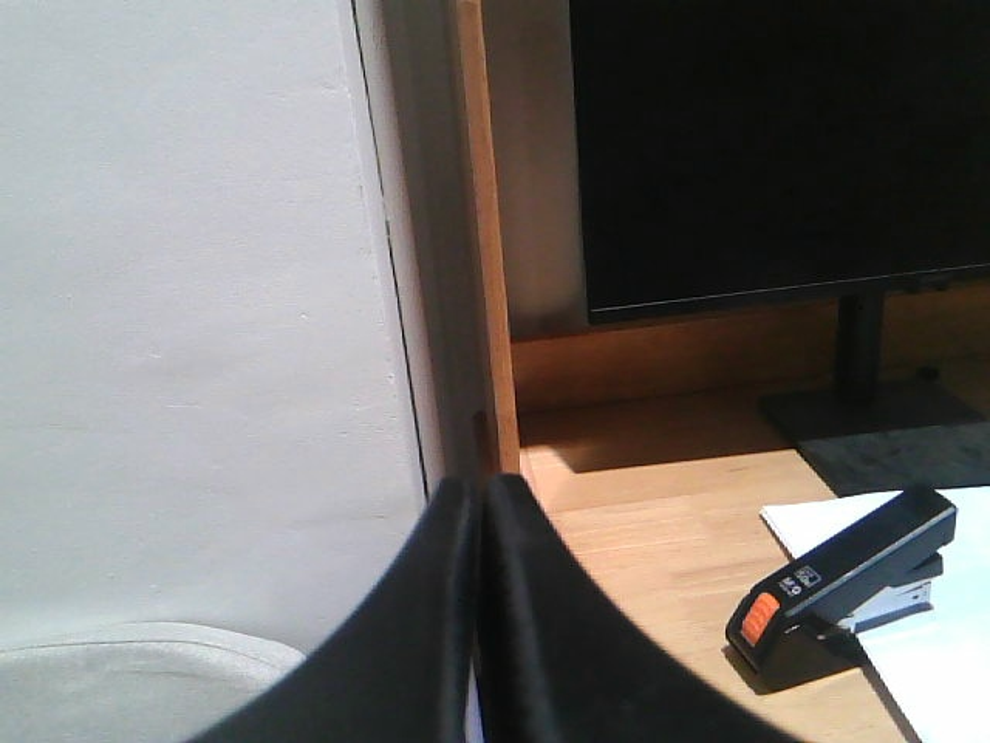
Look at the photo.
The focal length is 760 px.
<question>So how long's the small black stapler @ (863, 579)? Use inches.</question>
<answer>about 5.5 in</answer>
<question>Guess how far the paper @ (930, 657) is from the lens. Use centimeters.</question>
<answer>about 43.1 cm</answer>
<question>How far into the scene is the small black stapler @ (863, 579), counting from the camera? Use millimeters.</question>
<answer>about 433 mm</answer>
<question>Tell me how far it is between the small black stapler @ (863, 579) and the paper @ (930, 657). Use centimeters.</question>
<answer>about 5.7 cm</answer>
